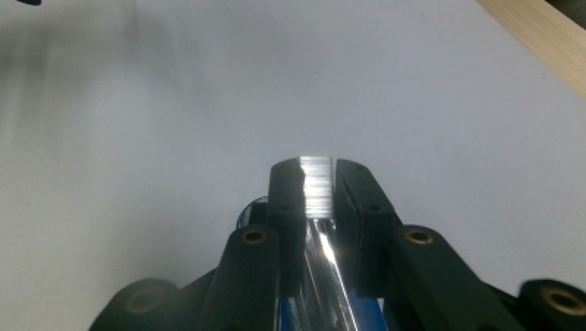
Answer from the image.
### Depth estimate for the spot at [268, 27], please. Answer in a sentence.
From the lens, the spot at [268, 27] is about 28.2 cm away.

### Tell me the distance from the viewpoint to the spot at [481, 44]. Answer in a sentence.
The distance from the camera to the spot at [481, 44] comes out to 26.3 cm.

### Would you say the spot at [427, 211] lies more than 8 cm from where the camera is?
Yes.

### Check whether the distance from the camera to the spot at [484, 224] exceeds 40 cm.
No.

### What is the distance between the camera and the spot at [333, 132]? Answer in a sentence.
Seen from the camera, the spot at [333, 132] lies at a depth of 21.1 cm.

### Any idea how far the spot at [427, 211] is from the spot at [245, 81]? Answer in a sentence.
The estimated distance from the spot at [245, 81] to the spot at [427, 211] is 15.6 cm.

### Give me the range from the camera to the spot at [245, 81]. Answer in a sentence.
The distance from the camera to the spot at [245, 81] comes out to 24.1 cm.

### please estimate depth for the spot at [160, 68]
Answer in a sentence.
The camera sees the spot at [160, 68] at a depth of 25.0 cm.

